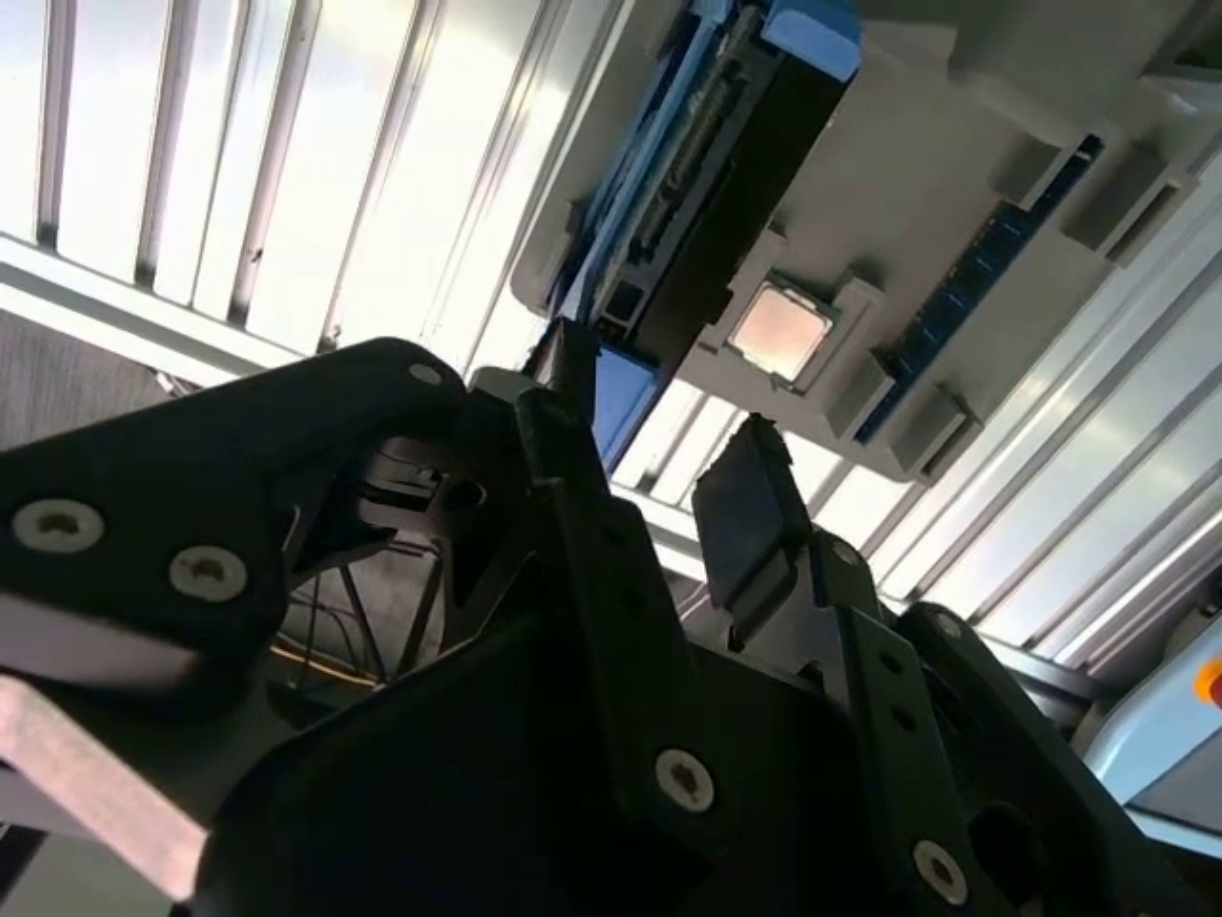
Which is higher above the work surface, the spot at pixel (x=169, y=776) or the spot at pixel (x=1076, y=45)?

the spot at pixel (x=169, y=776)

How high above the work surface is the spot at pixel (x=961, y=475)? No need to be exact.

0 cm

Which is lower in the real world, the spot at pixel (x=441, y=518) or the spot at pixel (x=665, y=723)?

the spot at pixel (x=441, y=518)

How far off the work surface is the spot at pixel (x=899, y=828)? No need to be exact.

27 cm

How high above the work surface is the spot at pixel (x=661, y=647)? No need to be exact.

25 cm

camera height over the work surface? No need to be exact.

31 cm

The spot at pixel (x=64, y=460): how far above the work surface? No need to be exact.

25 cm

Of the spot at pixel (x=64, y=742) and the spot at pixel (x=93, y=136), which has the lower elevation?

the spot at pixel (x=93, y=136)

